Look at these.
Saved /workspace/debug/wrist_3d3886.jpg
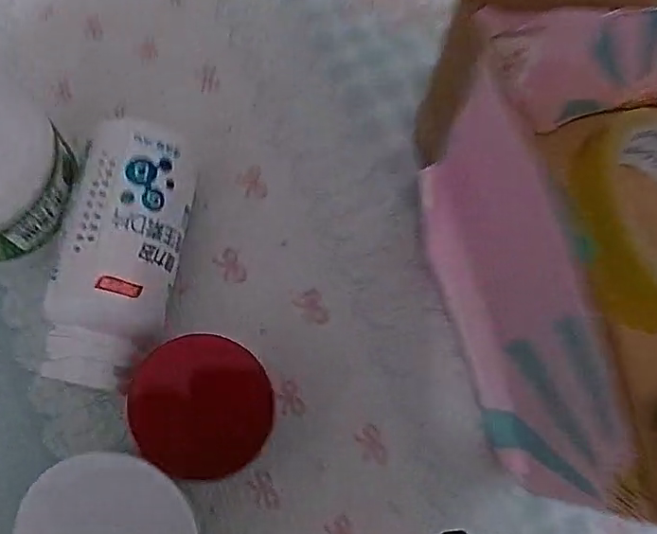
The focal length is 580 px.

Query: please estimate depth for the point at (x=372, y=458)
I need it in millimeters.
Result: approx. 210 mm
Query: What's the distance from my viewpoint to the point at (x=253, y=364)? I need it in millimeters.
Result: approx. 192 mm
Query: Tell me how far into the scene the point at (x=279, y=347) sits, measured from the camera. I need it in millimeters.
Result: approx. 218 mm
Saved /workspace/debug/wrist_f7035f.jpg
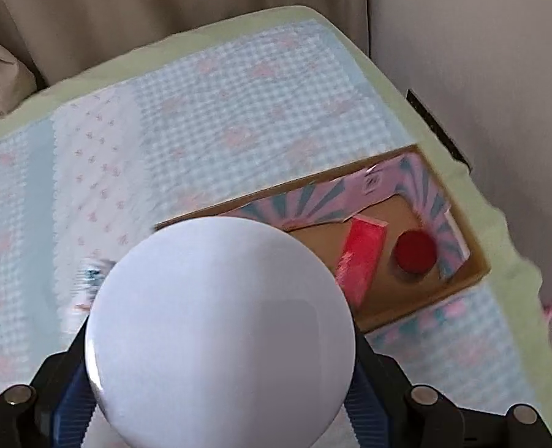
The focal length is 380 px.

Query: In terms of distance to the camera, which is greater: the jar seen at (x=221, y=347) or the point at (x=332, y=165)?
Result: the point at (x=332, y=165)
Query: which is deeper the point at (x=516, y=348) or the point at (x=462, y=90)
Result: the point at (x=462, y=90)
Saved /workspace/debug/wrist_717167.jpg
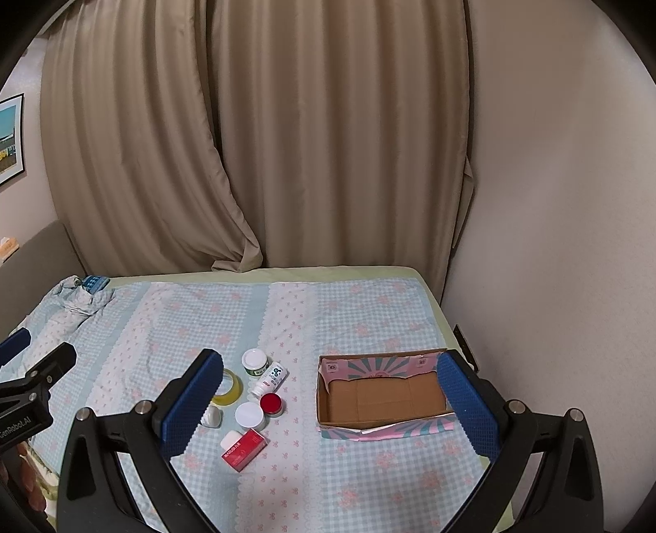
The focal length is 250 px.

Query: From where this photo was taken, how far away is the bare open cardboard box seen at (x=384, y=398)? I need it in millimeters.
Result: approx. 534 mm
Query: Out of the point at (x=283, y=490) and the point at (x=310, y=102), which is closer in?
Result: the point at (x=283, y=490)
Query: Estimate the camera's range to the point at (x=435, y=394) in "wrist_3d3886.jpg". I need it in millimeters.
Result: approx. 221 mm
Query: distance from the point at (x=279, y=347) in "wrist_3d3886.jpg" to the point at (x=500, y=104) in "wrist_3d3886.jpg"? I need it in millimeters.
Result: approx. 119 mm
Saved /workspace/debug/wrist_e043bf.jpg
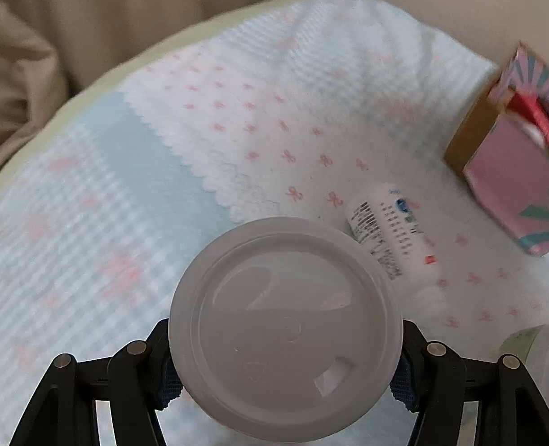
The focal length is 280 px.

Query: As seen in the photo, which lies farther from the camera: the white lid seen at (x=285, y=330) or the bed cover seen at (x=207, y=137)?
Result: the bed cover
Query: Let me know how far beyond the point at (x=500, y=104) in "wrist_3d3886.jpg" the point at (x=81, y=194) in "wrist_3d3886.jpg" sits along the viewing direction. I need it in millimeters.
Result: approx. 36 mm
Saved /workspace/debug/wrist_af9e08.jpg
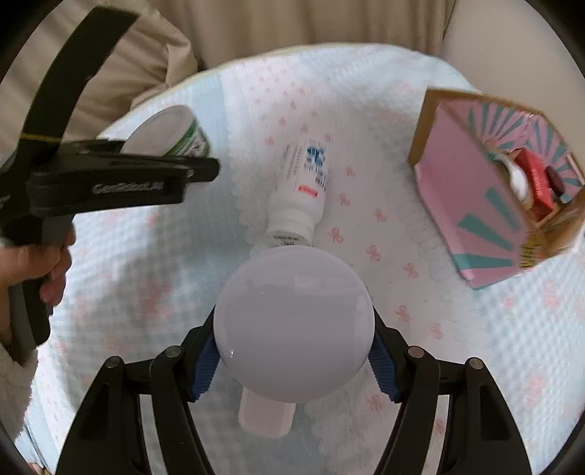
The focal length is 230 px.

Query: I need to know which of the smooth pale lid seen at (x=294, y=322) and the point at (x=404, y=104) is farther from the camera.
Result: the point at (x=404, y=104)
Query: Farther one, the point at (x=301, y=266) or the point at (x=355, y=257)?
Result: the point at (x=355, y=257)
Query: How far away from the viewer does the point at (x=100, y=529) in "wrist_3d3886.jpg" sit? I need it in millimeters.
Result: approx. 168 mm
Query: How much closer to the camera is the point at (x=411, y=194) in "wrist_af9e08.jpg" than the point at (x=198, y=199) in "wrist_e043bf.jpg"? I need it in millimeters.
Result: 84 mm
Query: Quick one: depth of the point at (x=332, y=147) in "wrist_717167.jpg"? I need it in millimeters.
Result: approx. 782 mm
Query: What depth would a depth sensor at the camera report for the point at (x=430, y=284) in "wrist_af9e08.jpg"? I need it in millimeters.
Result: approx. 150 mm
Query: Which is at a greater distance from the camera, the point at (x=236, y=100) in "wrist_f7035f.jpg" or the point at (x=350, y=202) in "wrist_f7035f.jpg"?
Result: the point at (x=236, y=100) in "wrist_f7035f.jpg"
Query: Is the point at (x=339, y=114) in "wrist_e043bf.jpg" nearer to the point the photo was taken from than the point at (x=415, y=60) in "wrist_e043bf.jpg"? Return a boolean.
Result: true
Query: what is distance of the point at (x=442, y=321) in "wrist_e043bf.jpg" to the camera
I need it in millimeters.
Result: approx. 196 mm
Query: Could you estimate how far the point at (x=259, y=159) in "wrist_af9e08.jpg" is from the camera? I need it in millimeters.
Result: approx. 227 mm
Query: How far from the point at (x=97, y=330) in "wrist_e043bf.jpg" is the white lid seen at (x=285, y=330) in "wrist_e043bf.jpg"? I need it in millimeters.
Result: approx. 228 mm
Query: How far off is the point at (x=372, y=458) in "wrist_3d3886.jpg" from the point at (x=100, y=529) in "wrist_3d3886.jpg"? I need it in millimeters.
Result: approx. 102 mm
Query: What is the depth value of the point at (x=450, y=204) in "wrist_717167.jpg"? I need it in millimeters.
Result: approx. 836 mm
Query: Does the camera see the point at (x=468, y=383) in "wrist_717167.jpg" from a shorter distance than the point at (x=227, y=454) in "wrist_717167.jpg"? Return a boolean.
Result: true
